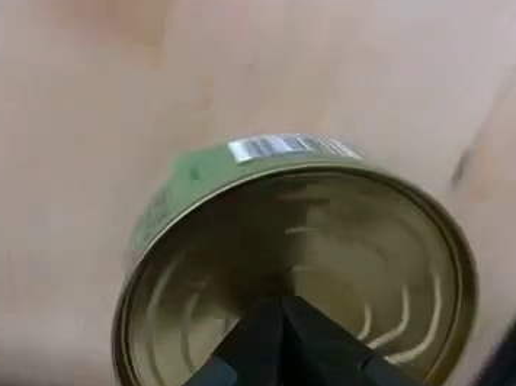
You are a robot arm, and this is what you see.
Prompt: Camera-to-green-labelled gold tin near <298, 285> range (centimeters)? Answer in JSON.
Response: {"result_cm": 11}

